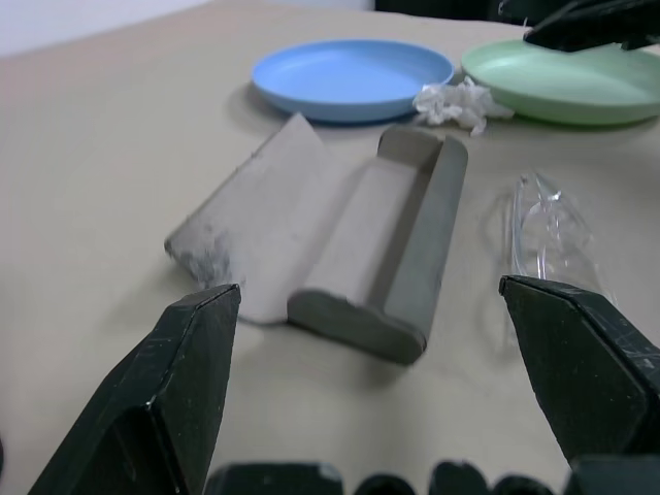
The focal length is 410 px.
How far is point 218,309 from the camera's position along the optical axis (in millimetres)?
88

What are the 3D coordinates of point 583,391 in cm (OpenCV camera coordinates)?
(4.5, 2.5, 7.1)

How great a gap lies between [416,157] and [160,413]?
213mm

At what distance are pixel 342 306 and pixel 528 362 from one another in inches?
2.68

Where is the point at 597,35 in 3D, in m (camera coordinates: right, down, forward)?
(0.161, -0.130, 0.241)

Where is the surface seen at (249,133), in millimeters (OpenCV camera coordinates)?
(-58, -84, 293)

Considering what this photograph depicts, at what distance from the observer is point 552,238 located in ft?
0.691

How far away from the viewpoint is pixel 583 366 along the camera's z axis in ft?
0.234

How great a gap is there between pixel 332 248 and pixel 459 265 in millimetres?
62

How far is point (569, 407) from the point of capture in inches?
2.97

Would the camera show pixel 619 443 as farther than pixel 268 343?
No

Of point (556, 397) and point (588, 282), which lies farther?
point (588, 282)

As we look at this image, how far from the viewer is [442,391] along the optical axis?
0.470ft

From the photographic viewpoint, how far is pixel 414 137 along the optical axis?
0.774ft

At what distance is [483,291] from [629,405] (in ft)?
0.409

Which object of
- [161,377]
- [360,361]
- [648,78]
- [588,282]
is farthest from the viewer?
[648,78]

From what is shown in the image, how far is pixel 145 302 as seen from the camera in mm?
176

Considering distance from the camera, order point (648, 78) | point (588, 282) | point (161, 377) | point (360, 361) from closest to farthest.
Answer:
point (161, 377), point (360, 361), point (588, 282), point (648, 78)

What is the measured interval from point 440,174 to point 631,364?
0.153m

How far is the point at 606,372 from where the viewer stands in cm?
6.6

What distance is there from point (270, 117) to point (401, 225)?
16.1 centimetres

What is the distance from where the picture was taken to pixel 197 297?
90 mm

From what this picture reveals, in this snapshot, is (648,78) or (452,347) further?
(648,78)
